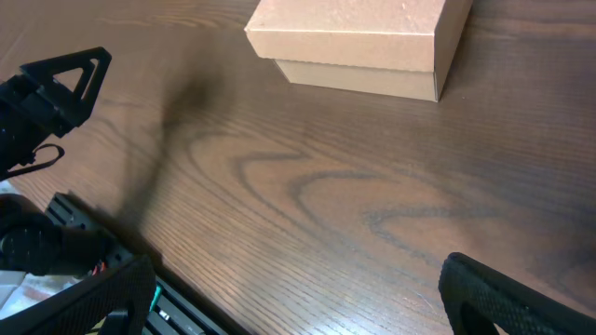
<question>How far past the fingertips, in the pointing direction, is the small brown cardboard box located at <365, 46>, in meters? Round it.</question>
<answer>0.22</answer>
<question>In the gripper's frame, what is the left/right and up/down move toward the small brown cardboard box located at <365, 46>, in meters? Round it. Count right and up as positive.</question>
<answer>0.06, 0.06</answer>
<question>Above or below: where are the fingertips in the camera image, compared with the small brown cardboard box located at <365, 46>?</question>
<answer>below</answer>
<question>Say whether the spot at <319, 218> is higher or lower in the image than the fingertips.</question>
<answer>higher</answer>
